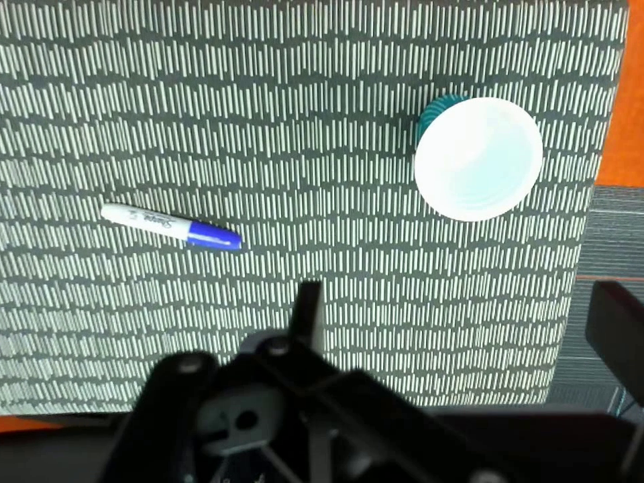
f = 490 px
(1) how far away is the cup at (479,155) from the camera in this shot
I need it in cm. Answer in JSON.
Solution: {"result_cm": 37.9}
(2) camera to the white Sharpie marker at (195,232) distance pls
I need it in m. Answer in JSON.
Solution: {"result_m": 0.498}
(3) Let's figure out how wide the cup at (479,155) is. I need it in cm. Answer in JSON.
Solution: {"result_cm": 10.1}
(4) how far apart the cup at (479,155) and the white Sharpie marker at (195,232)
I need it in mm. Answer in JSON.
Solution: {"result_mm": 291}
